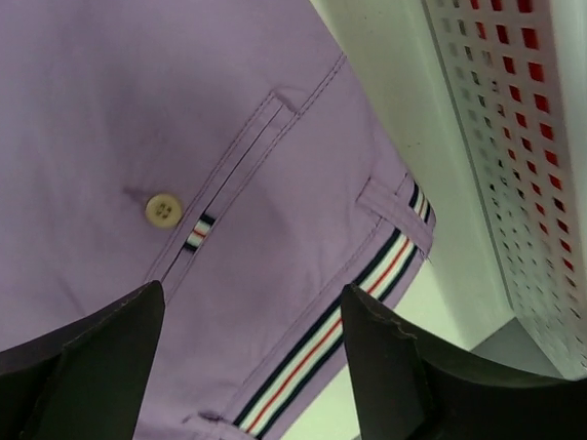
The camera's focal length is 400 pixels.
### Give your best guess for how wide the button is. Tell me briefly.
0.6 inches, roughly.

